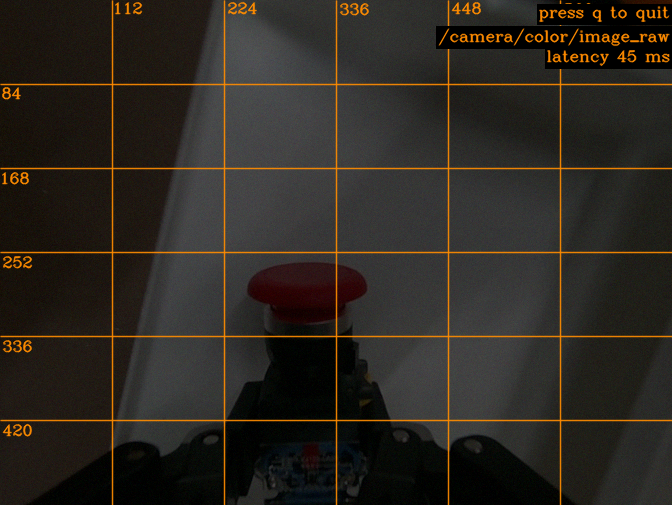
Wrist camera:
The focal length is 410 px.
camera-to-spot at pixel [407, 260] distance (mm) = 176
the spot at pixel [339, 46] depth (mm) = 157
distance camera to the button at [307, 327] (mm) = 123
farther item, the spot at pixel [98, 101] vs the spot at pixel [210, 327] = spot at pixel [98, 101]
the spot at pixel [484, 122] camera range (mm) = 170
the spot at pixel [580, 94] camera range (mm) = 165
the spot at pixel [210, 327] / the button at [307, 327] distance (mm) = 64
